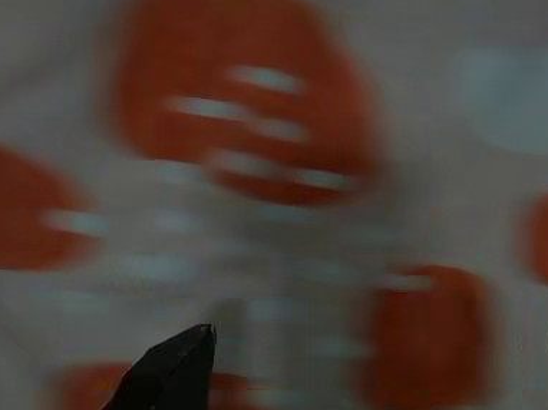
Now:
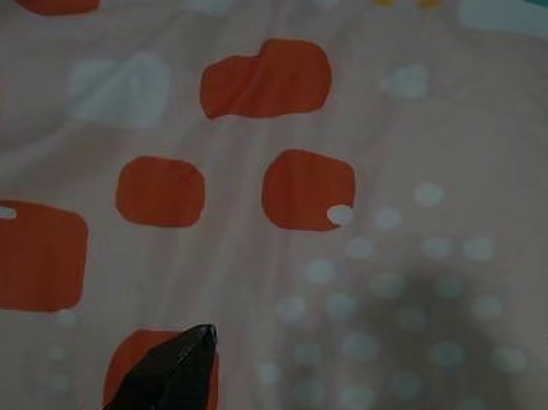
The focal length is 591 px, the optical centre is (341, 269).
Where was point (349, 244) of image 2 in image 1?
out of view
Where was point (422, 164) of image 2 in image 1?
out of view
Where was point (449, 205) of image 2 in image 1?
out of view
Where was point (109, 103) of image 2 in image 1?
[512, 118]
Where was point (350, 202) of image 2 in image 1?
out of view
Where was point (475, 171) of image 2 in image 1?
out of view
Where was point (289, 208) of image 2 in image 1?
out of view
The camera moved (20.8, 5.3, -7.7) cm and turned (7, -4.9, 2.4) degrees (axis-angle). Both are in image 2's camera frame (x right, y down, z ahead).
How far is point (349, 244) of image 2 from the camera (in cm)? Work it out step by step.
Same point in image 1: out of view, so can't triangulate
Estimated depth: about 29.4 cm
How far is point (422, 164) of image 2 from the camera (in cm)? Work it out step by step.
Same point in image 1: out of view, so can't triangulate
Estimated depth: about 30.6 cm
